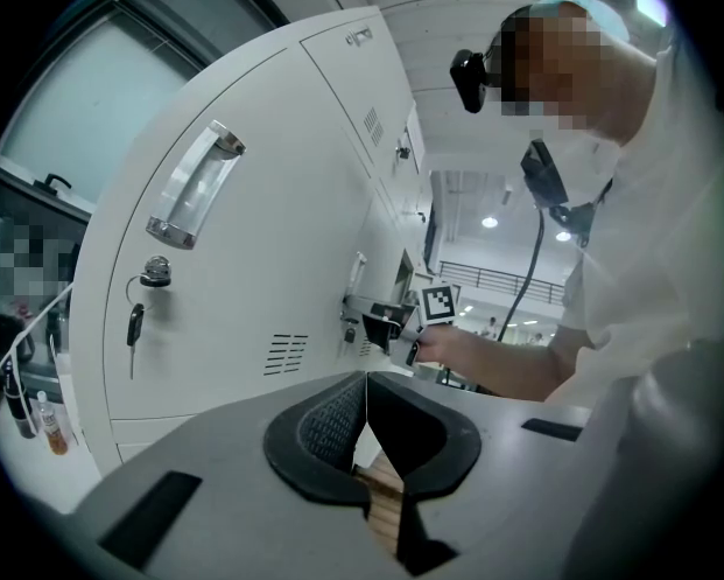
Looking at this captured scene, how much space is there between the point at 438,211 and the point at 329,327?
5.917 meters

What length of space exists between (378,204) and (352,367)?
0.403m

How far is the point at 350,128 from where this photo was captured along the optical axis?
232 mm

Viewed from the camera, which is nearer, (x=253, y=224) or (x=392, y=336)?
(x=253, y=224)

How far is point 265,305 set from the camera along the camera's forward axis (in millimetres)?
190

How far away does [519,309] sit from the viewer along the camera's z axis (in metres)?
4.608

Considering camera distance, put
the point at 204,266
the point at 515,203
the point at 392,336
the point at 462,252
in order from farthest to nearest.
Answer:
the point at 462,252 → the point at 515,203 → the point at 392,336 → the point at 204,266

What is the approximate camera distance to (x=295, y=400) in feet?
0.218

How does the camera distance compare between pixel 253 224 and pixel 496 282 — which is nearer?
pixel 253 224

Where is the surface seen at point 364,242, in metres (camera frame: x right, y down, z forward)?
(0.005, -0.099, 0.356)

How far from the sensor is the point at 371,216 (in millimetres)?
356

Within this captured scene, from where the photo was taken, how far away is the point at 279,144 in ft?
0.488

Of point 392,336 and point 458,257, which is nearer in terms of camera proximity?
point 392,336

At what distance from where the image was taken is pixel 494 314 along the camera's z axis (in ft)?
16.881

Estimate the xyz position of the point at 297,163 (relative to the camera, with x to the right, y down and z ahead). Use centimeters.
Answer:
(-7.8, -15.2, 17.8)

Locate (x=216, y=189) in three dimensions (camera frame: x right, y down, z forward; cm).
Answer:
(-12.7, -8.7, 11.4)

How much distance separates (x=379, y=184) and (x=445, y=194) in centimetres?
538.3

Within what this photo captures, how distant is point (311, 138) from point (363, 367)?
21.29 inches

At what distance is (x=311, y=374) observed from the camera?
29.6cm

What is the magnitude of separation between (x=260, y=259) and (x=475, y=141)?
200.4 cm

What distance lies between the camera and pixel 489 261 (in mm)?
5378

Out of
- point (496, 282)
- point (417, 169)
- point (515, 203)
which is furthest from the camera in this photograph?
point (496, 282)

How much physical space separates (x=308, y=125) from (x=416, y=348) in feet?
1.213
